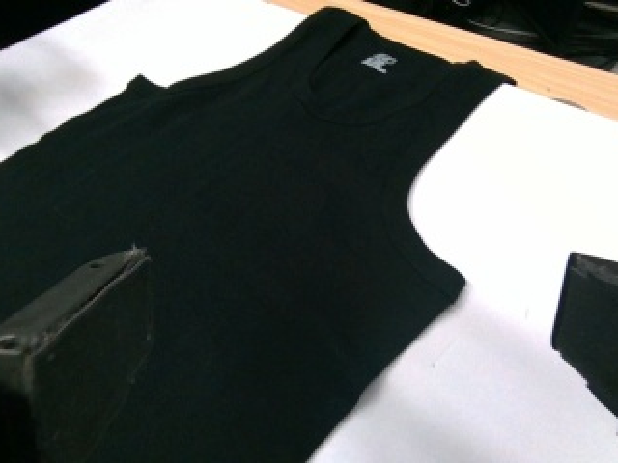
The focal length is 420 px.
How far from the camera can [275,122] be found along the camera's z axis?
349 mm

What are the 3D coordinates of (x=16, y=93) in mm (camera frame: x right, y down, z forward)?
(-308, -145, 440)

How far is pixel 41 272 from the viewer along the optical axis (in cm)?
28.0

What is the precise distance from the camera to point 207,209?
0.30m

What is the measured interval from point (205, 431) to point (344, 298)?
10.0cm

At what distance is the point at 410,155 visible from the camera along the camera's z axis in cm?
30.8

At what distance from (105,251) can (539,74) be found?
1.329 ft

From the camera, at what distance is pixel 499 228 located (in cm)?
26.1

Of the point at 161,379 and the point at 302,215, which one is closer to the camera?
the point at 161,379

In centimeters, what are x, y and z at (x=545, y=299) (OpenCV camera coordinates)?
(12.9, 3.8, 22.8)

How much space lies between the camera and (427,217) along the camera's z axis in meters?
0.27

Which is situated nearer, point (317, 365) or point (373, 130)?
point (317, 365)

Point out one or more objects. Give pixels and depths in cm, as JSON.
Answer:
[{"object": "sheet", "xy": [578, 193], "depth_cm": 27.1}]

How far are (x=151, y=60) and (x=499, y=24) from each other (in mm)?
1621

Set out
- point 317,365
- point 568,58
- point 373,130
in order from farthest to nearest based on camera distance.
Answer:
point 568,58 > point 373,130 > point 317,365

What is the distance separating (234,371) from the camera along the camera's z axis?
221mm

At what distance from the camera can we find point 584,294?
0.274ft

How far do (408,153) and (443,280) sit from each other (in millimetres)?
110
